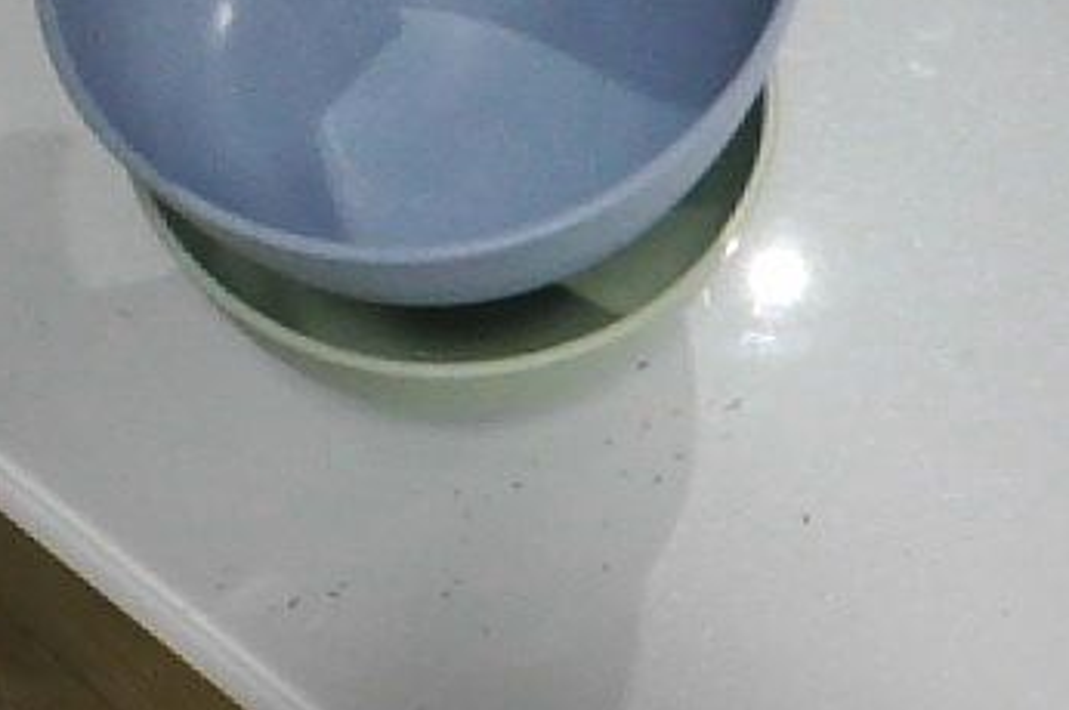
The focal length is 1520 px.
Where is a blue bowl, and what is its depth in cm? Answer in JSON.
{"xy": [418, 91], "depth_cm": 36.5}
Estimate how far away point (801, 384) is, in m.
0.358
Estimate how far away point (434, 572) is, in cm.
34.0
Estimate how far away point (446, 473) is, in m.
0.348
